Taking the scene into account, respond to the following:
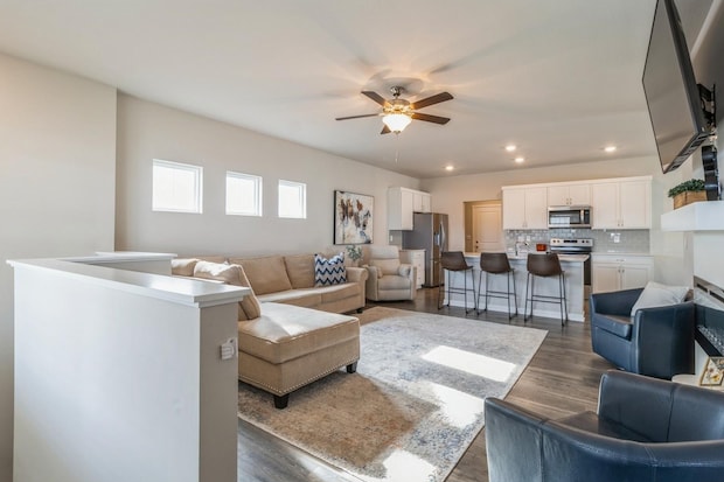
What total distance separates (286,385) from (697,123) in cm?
271

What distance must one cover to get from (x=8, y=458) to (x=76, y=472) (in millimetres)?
1831

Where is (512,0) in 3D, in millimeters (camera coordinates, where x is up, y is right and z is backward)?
(1420, 886, -2073)

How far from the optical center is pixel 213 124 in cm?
443

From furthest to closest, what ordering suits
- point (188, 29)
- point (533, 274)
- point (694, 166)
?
point (533, 274)
point (694, 166)
point (188, 29)

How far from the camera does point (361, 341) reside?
4025mm

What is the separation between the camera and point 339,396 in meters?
2.72

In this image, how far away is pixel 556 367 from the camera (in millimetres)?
3304

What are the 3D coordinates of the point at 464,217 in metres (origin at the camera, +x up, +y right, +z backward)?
(0.55, 2.40, -8.28)

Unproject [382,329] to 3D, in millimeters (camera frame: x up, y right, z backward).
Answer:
(-1128, 260, -4488)

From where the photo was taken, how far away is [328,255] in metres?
6.03

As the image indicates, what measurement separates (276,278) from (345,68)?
2.84 meters

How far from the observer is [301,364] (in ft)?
8.80

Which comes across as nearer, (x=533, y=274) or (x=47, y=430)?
(x=47, y=430)

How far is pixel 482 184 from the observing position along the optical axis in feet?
26.1

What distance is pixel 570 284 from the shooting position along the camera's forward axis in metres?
5.04

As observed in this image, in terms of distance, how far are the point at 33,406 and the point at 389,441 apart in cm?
215

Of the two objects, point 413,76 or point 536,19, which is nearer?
point 536,19

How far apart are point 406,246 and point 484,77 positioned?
513 centimetres

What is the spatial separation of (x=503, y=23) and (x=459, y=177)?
6120mm

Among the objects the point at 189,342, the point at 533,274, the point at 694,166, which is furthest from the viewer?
the point at 533,274

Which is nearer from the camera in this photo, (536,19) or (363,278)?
(536,19)

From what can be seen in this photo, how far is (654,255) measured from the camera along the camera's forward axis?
590 cm
